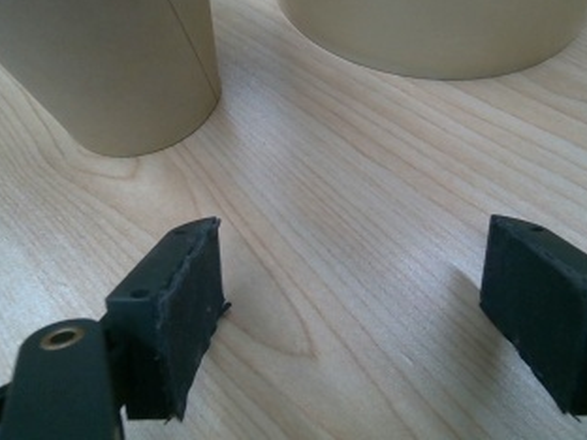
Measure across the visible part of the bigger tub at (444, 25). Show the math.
Real size ≈ 10.0 cm
Edges: (303, 34), (576, 34)
Size in the image = 576 − 303 = 273 px
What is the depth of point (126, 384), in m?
0.061
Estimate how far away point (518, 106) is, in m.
0.139
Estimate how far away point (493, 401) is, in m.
0.093
